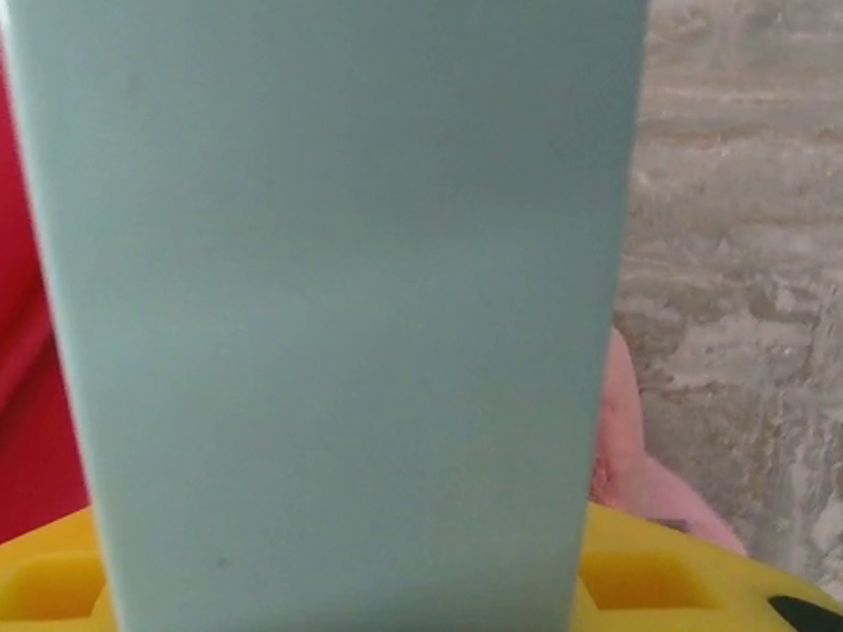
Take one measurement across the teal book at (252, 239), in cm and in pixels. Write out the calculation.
Real span ≈ 3.8 cm
Edges: (38, 239), (621, 239)
Span in pixels = 621 - 38 = 583 px
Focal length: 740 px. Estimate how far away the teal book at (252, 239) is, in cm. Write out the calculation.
Distance = focal length · real span / span in pixels = 740 · 3.8 / 583 = 4.8 cm
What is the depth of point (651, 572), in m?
0.070
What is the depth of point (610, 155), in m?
0.047
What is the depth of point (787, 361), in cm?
28.8
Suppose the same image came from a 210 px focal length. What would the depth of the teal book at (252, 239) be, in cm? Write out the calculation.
Distance = focal length · real span / span in pixels = 210 · 3.8 / 583 = 1.4 cm
